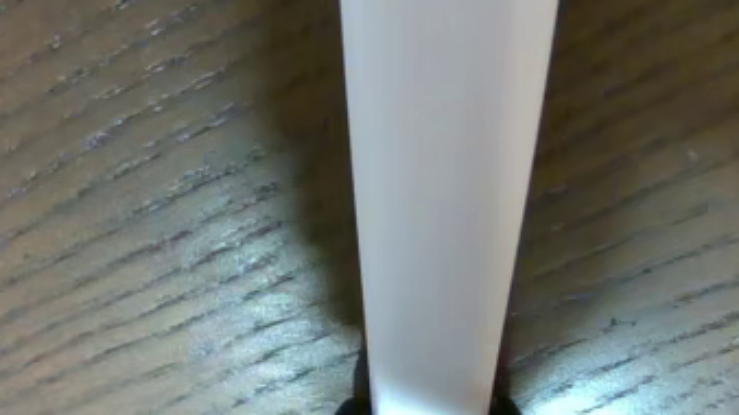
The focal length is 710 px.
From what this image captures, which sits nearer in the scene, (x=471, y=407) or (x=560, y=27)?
(x=560, y=27)

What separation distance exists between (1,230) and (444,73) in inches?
2.41

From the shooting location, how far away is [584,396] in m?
0.09

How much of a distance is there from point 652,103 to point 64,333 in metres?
0.08

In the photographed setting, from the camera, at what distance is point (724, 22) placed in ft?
0.23

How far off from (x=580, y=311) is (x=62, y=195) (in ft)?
0.22

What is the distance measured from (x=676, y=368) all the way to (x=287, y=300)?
0.05 m

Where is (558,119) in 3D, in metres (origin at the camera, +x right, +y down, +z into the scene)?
(0.021, -0.010, 0.077)

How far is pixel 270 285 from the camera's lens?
0.09 meters

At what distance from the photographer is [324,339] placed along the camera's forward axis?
9.4cm

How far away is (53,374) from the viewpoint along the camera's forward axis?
0.10 m

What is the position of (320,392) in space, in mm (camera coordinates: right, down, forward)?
(-6, 25, 98)

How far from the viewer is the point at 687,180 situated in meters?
0.08

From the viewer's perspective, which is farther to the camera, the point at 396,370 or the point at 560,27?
the point at 396,370

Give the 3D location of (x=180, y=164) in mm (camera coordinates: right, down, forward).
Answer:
(-22, -5, 87)

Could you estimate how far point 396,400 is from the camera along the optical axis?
3.76 inches

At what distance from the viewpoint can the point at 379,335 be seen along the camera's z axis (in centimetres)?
9.2

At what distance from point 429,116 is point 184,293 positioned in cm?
4.1

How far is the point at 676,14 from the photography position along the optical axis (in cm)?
7.1
